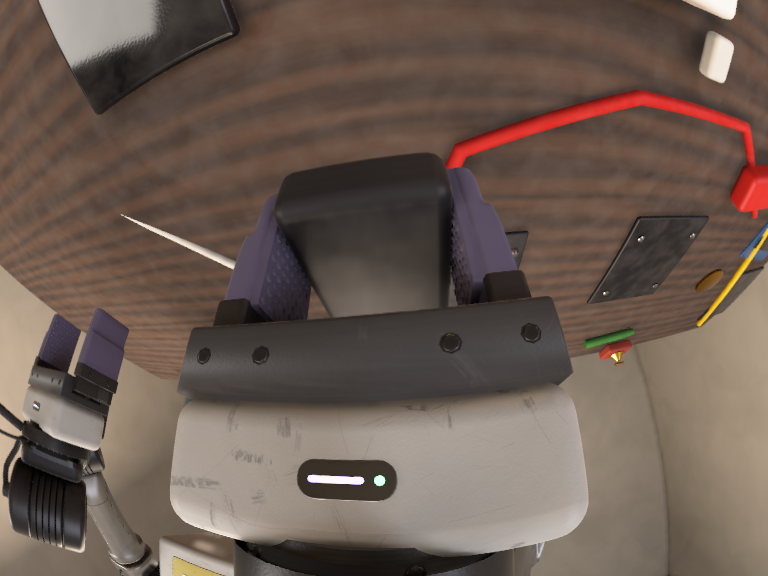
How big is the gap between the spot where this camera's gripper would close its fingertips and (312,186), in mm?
36

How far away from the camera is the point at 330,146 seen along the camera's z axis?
0.325m

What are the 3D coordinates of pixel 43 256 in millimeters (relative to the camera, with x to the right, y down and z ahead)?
(-822, -76, 428)

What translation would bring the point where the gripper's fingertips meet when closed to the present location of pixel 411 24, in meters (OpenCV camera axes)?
(0.030, -0.207, 0.084)

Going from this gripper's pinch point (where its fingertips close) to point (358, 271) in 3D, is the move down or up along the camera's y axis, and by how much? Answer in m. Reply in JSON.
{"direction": "down", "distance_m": 0.025}

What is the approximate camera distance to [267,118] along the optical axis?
289mm

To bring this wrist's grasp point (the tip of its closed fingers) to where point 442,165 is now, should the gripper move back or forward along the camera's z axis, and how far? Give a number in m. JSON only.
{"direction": "back", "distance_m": 0.031}

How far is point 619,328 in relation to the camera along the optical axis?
0.769 meters

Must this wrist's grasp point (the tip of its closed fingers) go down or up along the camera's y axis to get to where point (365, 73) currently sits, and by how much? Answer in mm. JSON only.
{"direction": "up", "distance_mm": 177}

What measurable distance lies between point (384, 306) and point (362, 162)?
0.066 meters

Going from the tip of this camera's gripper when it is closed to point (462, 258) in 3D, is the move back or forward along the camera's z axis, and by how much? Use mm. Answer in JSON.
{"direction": "back", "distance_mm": 38}

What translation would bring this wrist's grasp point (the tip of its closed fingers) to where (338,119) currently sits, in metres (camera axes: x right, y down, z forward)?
(-0.043, -0.148, 0.170)

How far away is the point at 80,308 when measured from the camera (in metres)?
0.630

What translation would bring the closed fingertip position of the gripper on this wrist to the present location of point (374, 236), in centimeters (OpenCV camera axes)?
(0.2, 1.4, -2.4)

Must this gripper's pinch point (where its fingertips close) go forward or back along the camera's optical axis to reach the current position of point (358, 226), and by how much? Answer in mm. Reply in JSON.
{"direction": "back", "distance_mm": 28}

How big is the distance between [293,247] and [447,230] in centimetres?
5.4

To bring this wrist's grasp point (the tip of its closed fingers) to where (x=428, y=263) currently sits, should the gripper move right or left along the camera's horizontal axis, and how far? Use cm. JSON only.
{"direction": "right", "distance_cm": 2.2}

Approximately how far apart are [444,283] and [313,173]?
0.222ft

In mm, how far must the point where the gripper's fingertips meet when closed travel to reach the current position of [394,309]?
45

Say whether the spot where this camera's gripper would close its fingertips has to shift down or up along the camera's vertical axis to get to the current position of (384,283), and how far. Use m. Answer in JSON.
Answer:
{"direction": "down", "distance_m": 0.029}
